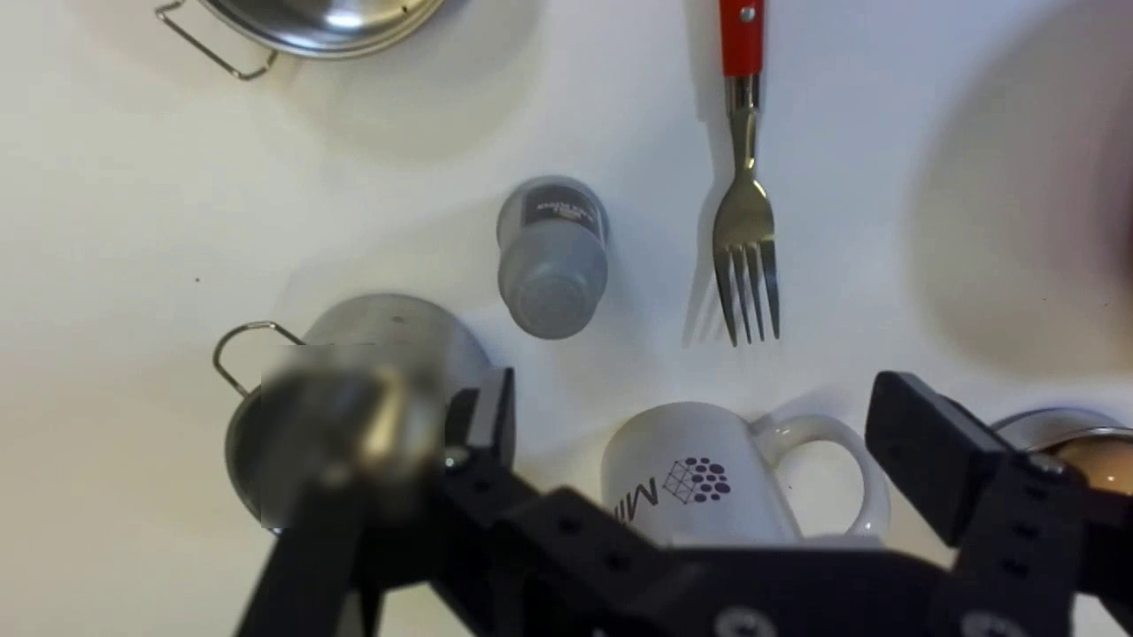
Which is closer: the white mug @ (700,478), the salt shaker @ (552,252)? The salt shaker.
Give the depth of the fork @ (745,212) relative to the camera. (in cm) Approx. 24.8 cm.
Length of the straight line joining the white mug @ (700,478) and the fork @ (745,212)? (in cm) Approx. 10.1 cm.
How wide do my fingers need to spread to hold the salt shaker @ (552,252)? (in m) Approx. 0.034 m.
